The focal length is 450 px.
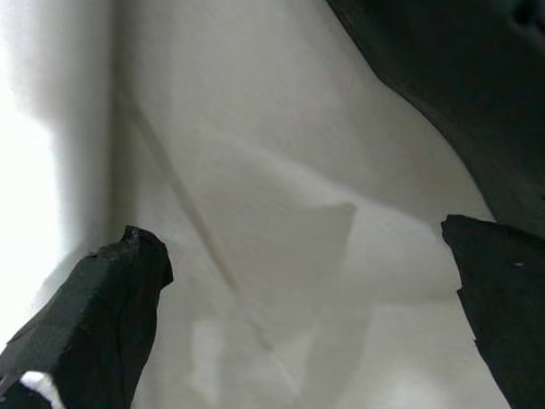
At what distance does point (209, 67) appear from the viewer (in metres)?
0.106

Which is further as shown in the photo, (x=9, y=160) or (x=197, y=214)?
(x=197, y=214)

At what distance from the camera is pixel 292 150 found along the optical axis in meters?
0.117

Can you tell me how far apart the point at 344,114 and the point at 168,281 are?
0.204 ft

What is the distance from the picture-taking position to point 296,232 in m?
0.126

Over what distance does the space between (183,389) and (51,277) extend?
6.4 centimetres

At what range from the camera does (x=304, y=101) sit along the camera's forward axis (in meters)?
0.112

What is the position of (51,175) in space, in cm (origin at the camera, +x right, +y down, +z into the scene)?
(-4.4, -0.6, 9.1)

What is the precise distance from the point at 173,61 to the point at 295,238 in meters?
0.057

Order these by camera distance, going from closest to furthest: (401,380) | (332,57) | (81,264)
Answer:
(81,264) → (332,57) → (401,380)

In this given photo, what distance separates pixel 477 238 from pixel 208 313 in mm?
78

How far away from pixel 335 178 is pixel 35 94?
0.239ft

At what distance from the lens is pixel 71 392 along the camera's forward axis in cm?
6.2

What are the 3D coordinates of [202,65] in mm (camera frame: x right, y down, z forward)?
(-16, -33, 106)

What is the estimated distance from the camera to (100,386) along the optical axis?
6.8 centimetres

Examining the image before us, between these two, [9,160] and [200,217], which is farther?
[200,217]

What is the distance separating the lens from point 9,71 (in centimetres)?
8.2

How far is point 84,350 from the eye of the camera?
0.212 ft

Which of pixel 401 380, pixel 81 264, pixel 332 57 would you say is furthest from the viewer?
pixel 401 380

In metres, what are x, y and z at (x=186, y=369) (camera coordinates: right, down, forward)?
(-0.026, 0.050, 0.138)

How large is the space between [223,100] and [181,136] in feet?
0.045

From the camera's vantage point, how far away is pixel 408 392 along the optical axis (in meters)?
0.147
